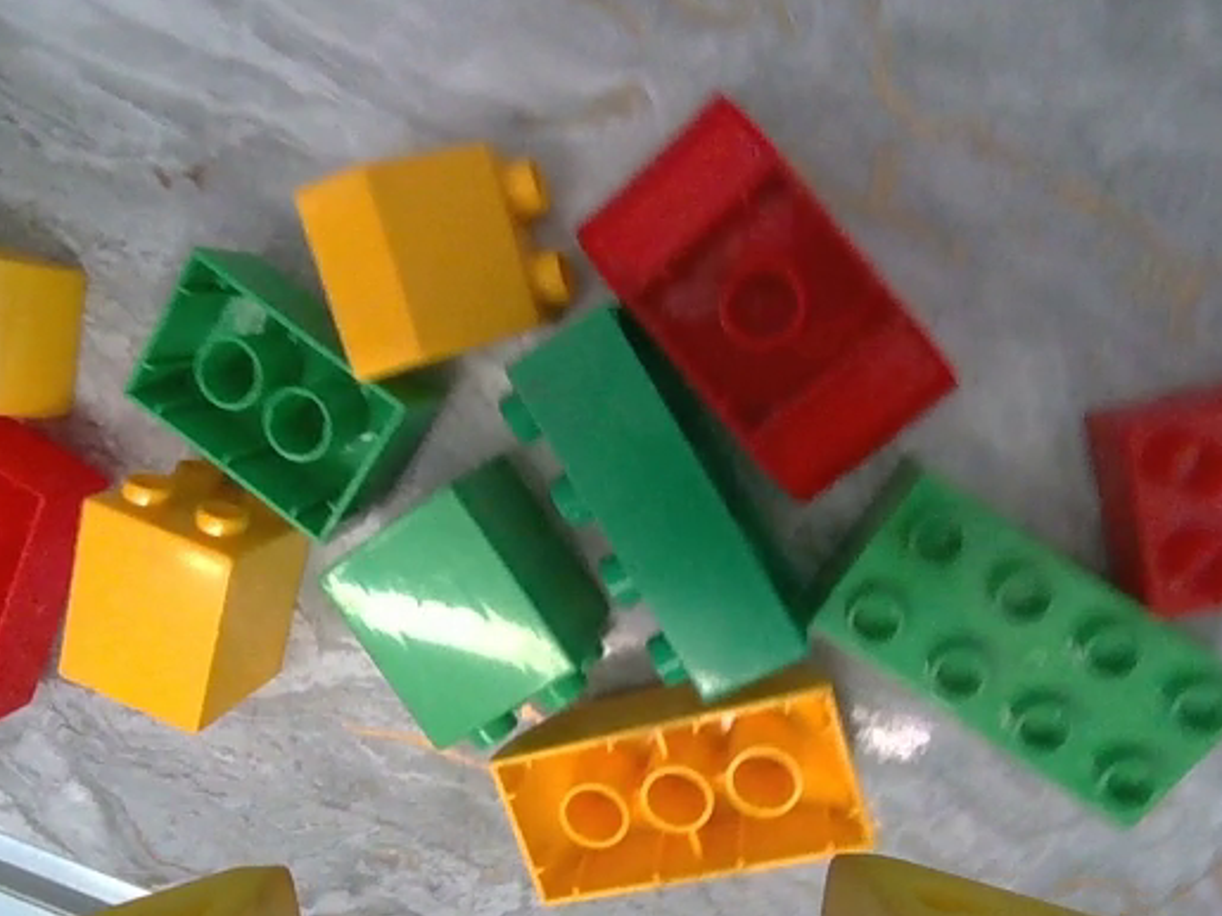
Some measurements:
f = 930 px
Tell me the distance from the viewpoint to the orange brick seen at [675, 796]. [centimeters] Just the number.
17.3
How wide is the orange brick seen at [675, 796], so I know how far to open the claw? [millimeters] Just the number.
34
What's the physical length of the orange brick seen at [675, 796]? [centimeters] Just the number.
6.3
